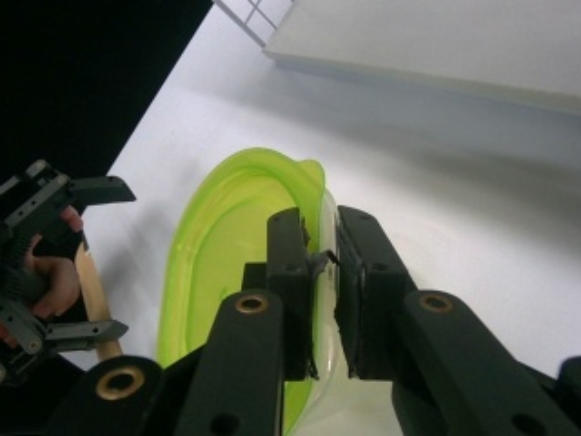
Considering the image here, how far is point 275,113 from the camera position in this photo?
281mm

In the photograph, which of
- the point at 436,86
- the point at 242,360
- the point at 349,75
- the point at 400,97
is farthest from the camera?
the point at 349,75

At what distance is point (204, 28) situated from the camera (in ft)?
1.456

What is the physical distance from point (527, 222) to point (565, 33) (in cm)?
7.3

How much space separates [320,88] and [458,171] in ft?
0.393

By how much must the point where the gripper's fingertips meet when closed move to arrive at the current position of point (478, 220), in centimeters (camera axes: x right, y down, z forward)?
(6.8, -0.5, 4.6)

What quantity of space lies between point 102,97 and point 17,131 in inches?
4.46

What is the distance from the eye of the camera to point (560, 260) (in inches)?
5.30

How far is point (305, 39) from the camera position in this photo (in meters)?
0.264

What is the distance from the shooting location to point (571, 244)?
134 millimetres

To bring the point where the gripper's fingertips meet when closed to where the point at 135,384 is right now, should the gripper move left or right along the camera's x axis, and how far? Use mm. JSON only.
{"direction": "left", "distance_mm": 29}

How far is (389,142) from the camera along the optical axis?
0.665 feet

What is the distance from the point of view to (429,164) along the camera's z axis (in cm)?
18.2

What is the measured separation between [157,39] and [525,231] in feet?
1.620

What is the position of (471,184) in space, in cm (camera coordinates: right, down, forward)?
(7.6, -1.4, 16.6)

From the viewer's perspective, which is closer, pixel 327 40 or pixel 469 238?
pixel 469 238

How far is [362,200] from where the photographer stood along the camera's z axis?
0.200m

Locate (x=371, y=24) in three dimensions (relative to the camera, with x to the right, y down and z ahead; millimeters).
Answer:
(46, -111, 227)

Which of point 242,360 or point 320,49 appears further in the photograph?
point 320,49

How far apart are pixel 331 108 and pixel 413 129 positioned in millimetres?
64

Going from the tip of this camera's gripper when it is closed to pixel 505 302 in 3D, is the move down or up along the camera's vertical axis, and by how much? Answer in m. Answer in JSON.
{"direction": "down", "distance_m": 0.024}

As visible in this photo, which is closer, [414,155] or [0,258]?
[414,155]

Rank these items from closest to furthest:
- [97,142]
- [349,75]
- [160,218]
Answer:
[349,75] < [160,218] < [97,142]

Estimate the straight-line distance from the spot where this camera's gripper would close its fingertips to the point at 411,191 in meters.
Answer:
0.088

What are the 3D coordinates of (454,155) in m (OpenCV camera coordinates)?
(0.073, -0.028, 0.176)

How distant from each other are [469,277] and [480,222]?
22mm

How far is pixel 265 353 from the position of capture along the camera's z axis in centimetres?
6.0
